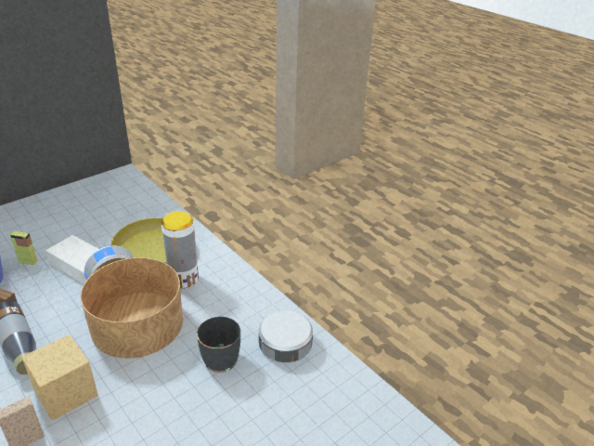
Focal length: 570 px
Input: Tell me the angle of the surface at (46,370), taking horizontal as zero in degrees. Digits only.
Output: 0
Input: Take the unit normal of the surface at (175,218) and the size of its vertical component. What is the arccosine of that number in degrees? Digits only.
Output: 0
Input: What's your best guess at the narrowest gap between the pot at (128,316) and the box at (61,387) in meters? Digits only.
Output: 0.039
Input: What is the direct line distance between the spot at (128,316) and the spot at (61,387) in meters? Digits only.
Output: 0.195
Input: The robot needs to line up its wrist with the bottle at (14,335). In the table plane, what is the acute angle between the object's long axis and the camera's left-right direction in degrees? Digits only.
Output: 55
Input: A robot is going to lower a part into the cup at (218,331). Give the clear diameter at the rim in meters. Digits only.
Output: 0.062
